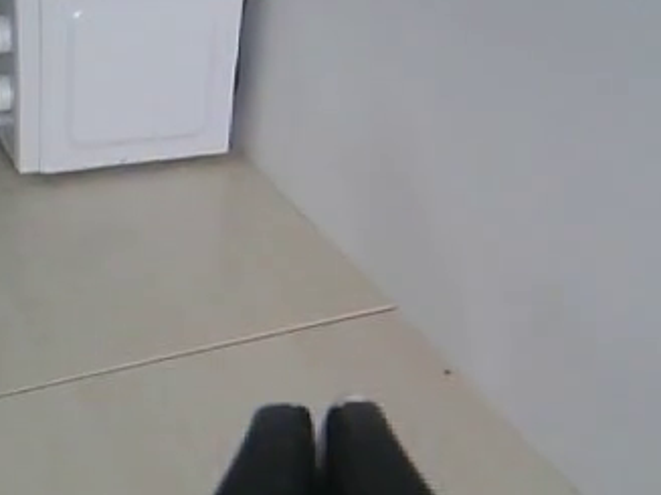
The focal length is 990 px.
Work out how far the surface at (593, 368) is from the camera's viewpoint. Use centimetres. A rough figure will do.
86
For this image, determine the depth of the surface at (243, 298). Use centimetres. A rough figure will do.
109
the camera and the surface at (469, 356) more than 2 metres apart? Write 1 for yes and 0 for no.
0
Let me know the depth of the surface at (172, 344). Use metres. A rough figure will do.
1.01
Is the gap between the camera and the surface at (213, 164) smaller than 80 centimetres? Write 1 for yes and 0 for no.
0
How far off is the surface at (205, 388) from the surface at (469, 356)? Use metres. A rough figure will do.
0.27
